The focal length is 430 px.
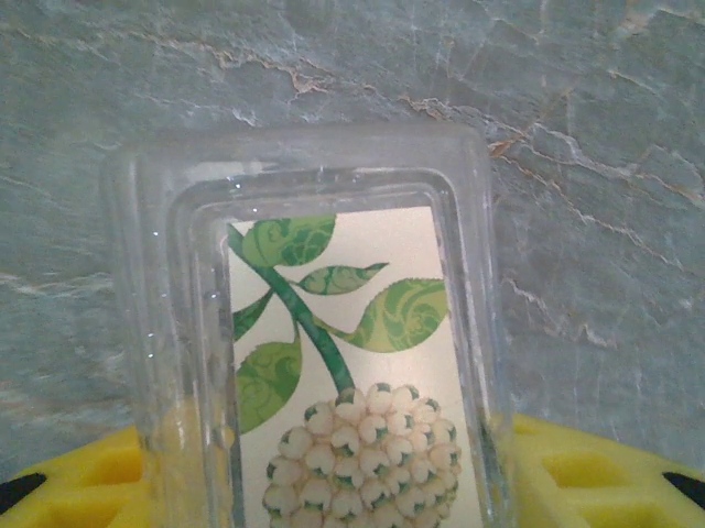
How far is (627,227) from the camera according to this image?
159 millimetres

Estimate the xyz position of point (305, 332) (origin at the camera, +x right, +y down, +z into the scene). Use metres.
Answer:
(-0.006, 0.010, 0.066)

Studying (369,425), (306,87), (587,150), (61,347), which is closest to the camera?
(369,425)

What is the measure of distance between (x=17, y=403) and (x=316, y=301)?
9.7cm

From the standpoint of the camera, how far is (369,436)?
0.207 ft

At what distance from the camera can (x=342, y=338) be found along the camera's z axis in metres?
0.067

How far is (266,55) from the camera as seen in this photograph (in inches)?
5.25

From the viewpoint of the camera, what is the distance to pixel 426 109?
0.473ft

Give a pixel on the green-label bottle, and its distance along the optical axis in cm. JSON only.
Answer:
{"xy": [331, 329], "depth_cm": 6.7}

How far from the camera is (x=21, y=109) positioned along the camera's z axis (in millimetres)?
117

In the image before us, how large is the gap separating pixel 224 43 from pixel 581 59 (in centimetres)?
12.8

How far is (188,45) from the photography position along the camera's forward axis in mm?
128

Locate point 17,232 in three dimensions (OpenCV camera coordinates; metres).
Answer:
(-0.088, -0.009, 0.115)

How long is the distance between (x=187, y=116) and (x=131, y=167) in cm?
2.2

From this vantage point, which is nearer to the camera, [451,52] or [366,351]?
[366,351]

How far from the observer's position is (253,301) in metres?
0.067

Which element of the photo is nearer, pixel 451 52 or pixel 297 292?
pixel 297 292

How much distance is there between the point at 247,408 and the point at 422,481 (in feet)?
0.091
